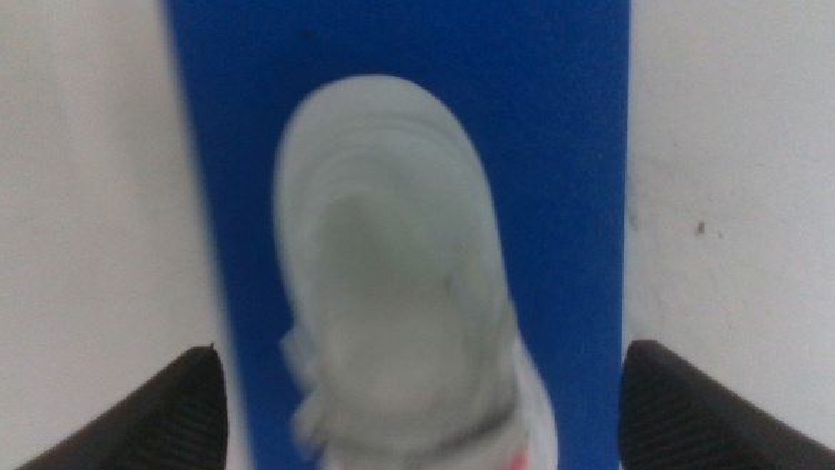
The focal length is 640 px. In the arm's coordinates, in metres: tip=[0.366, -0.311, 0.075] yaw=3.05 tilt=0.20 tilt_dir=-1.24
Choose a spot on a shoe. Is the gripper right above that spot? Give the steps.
Shoe: pixel (423, 417)
Going straight down, the gripper lands at: (434, 327)
Offset right in the image ≈ -0.004 m
Offset up in the image ≈ -0.022 m
Image right, in the arm's axes = (cos(yaw), sin(yaw)) = (cos(3.05), sin(3.05)) = (-0.996, 0.091)
Image up, in the arm's axes = (-sin(yaw), cos(yaw)) = (-0.091, -0.996)
Move = offset right × image right + offset up × image up = -0.004 × (-0.996, 0.091) + (-0.022) × (-0.091, -0.996) = (0.006, 0.022) m
New position = tip + move = (0.366, -0.311) + (0.006, 0.022) = (0.372, -0.289) m
Length of the move = √(0.006² + 0.022²) = 0.023 m
Lined up (within 0.02 m)? 0.023 ≥ 0.02, so no
